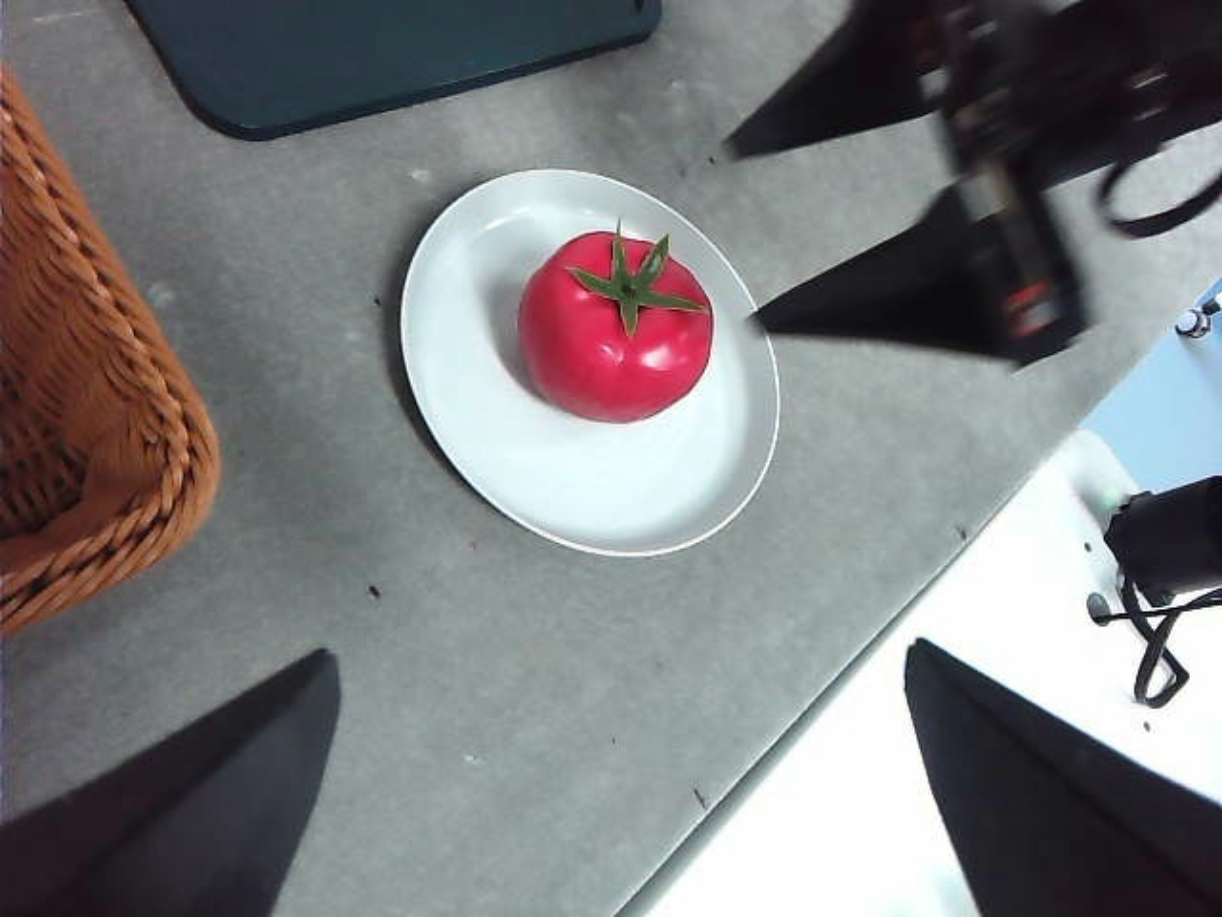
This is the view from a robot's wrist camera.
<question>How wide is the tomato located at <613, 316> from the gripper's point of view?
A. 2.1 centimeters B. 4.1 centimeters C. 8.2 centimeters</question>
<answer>C.</answer>
